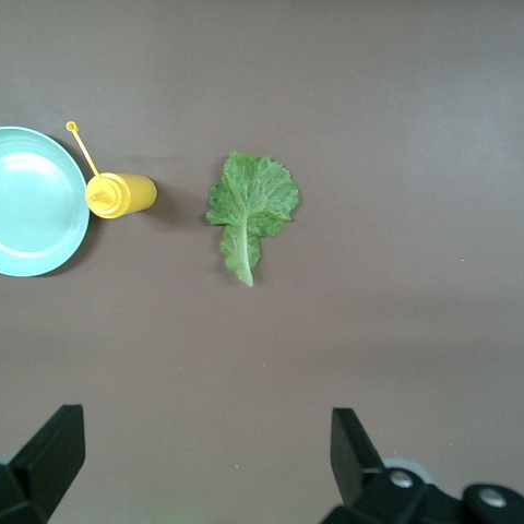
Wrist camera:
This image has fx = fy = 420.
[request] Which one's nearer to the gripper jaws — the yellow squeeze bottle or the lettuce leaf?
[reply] yellow squeeze bottle
